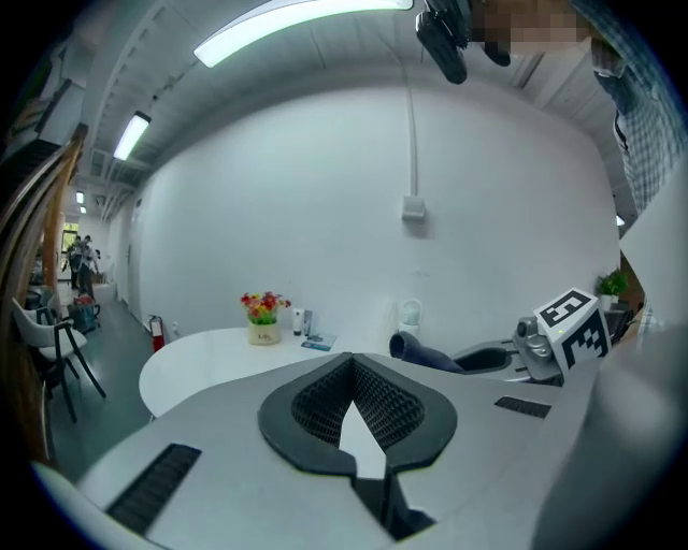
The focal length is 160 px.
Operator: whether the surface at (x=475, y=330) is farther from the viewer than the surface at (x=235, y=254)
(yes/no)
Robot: No
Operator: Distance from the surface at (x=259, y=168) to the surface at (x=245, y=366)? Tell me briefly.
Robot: The distance from the surface at (x=245, y=366) to the surface at (x=259, y=168) is 1.007 m.
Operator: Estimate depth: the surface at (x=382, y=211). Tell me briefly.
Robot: From where the picture was taken, the surface at (x=382, y=211) is about 0.655 m away.
